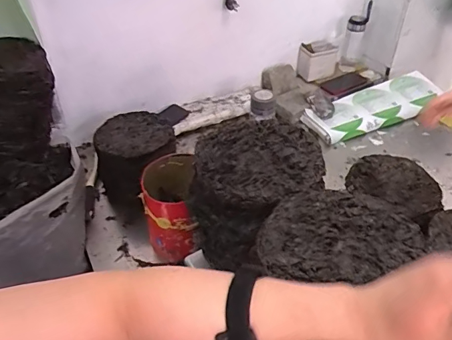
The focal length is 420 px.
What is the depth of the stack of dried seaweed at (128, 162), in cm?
107.9
